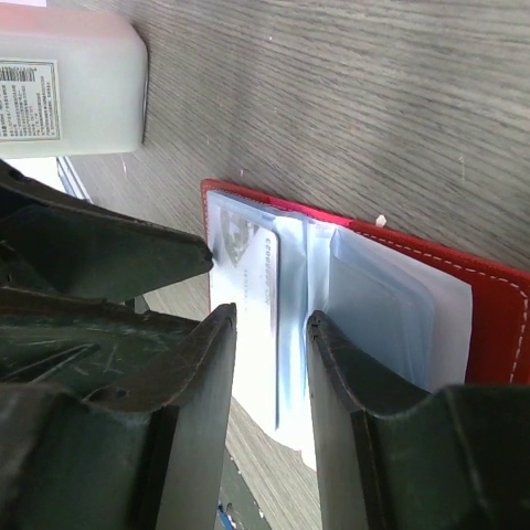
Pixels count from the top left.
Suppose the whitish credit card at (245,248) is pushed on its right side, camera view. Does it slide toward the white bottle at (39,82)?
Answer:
yes
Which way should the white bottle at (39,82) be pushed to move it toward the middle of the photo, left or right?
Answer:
right
